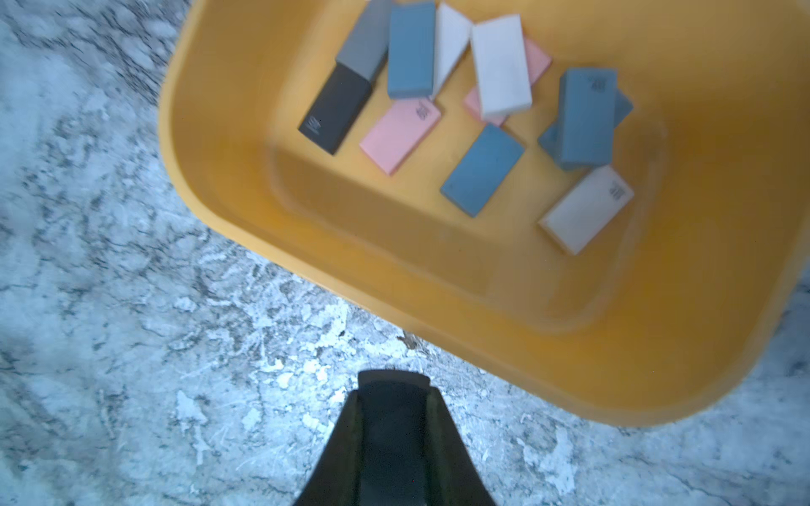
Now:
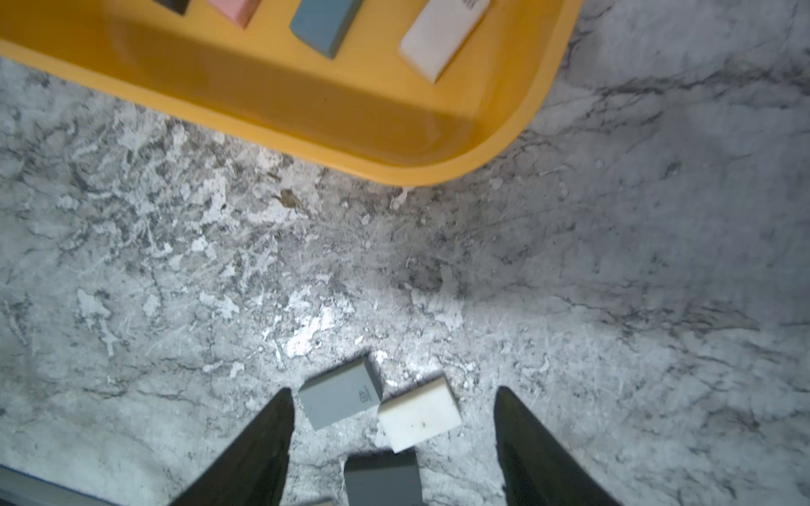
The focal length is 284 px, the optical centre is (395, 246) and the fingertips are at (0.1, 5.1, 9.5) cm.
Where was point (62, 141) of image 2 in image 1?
[192, 246]
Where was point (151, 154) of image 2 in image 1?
[277, 272]
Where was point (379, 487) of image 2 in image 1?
out of view
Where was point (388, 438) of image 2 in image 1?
out of view
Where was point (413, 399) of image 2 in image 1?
out of view
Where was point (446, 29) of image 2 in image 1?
[591, 214]
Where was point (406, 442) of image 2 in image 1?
out of view
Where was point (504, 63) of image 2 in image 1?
[644, 253]
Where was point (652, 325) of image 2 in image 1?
out of view
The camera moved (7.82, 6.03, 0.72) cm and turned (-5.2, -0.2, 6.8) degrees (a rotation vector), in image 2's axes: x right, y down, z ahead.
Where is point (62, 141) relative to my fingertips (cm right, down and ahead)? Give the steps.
Match in image 1: (192, 246)
Lens distortion: small
Without the rotation = (192, 246) rotated by (5.2, 0.2, -6.8) degrees = (193, 244)
Shift in x = 193 − 62 = 131 px
Pixels from centre = 193 − 395 = -202 px
Depth = (focal length × move right − pixels from centre × move ahead) / shift = (284 × 7.82 − (-202) × 0.72) / 131 = (2220.88 − (-145.44)) / 131 = 2366.32 / 131 = 18.1 cm
Right of the camera ≈ -21.3 cm
Down from the camera ≈ -6.2 cm
Offset = (right, down, depth) − fingertips = (-21.3, -6.2, 18.1) − (0.1, 5.1, 9.5) = (-21.4, -11.3, 8.6) cm
If I closed now, would that point be between the fingertips? no
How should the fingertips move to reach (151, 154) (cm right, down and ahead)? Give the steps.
Match in image 1: (277, 272)
Lens distortion: small
Without the rotation = (277, 272) rotated by (5.2, 0.2, -6.8) degrees = (281, 260)
Shift in x = 281 − 151 = 130 px
Pixels from centre = 281 − 395 = -114 px
Depth = (focal length × move right − pixels from centre × move ahead) / shift = (284 × 7.82 − (-114) × 0.72) / 130 = (2220.88 − (-82.08)) / 130 = 2302.96 / 130 = 17.7 cm
Right of the camera ≈ -15.2 cm
Down from the camera ≈ -5.3 cm
Offset = (right, down, depth) − fingertips = (-15.2, -5.3, 17.7) − (0.1, 5.1, 9.5) = (-15.3, -10.4, 8.2) cm
If I closed now, would that point be between the fingertips? no
